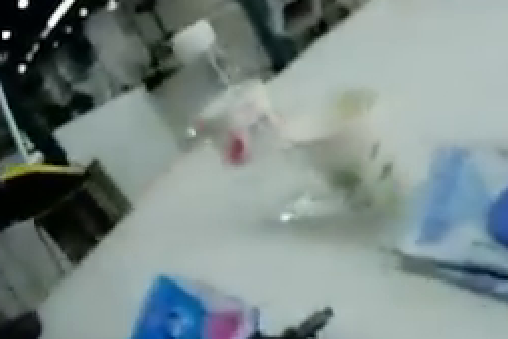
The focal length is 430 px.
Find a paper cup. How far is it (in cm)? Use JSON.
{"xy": [335, 138], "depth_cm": 26.8}
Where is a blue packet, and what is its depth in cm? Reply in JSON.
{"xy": [192, 333], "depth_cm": 25.3}
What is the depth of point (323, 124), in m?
0.305
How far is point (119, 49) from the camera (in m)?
4.432
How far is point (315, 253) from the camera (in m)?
0.311
